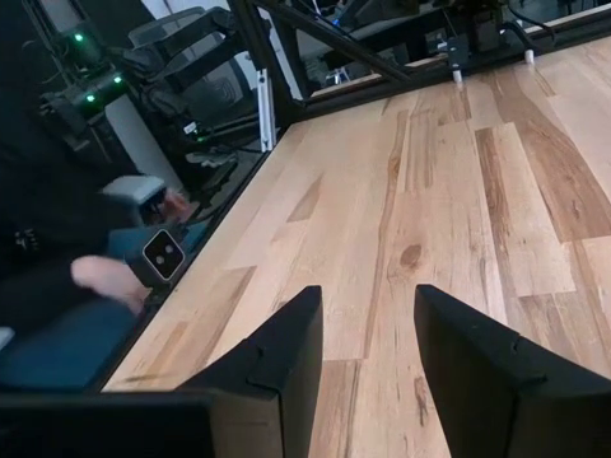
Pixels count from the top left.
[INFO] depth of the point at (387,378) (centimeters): 25.6
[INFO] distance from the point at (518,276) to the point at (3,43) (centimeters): 269.2
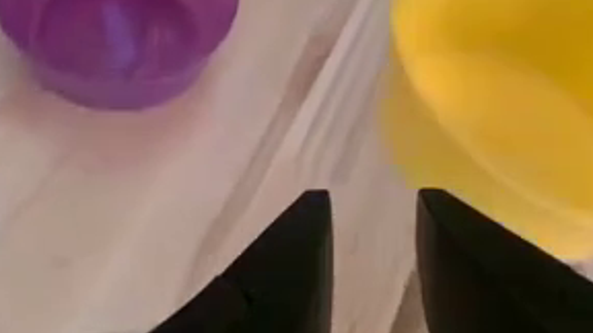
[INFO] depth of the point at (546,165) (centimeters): 22.7
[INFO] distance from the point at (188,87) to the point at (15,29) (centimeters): 9.0
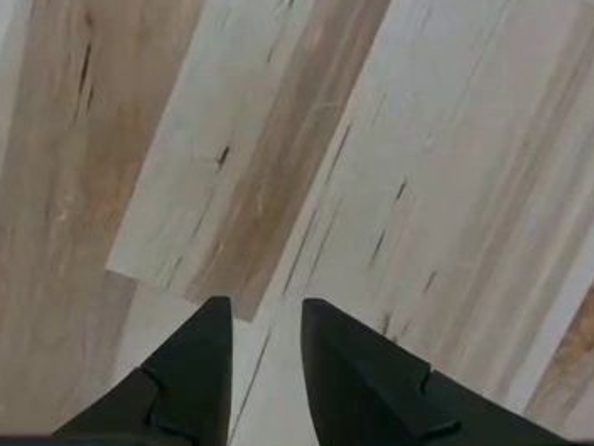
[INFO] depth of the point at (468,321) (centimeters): 17.0
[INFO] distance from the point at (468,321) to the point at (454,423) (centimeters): 11.2
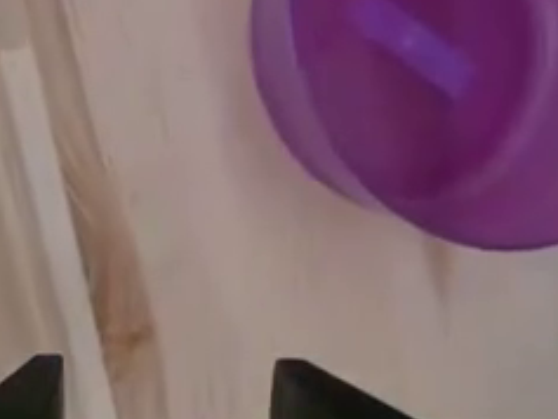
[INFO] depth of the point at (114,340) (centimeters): 20.6
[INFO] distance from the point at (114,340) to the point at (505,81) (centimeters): 14.4
